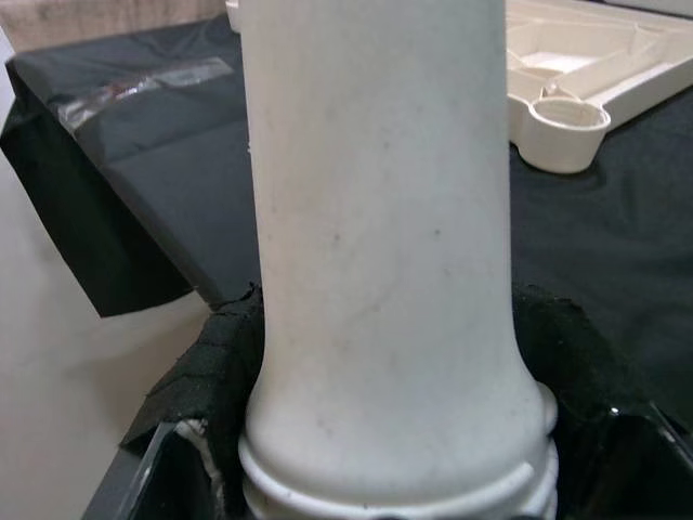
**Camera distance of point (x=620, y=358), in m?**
0.065

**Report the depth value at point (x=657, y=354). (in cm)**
20.0

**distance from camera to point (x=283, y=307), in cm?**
6.3

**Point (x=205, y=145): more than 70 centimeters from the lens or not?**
Nope

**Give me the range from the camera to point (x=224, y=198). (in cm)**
30.3

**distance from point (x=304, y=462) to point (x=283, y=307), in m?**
0.021

